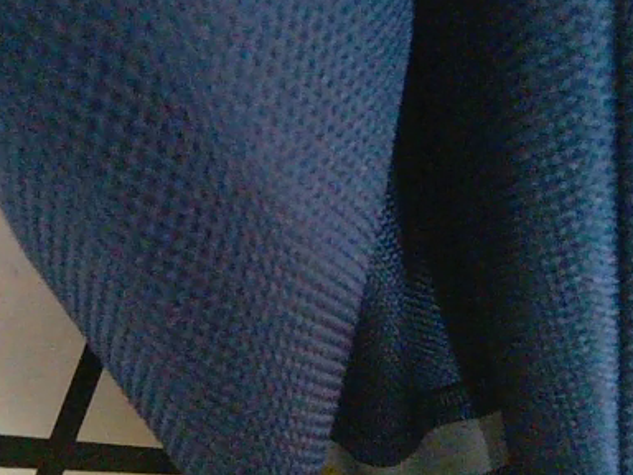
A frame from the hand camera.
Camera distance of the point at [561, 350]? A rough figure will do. 7 centimeters
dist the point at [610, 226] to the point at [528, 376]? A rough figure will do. 2 centimeters
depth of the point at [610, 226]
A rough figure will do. 6 centimeters
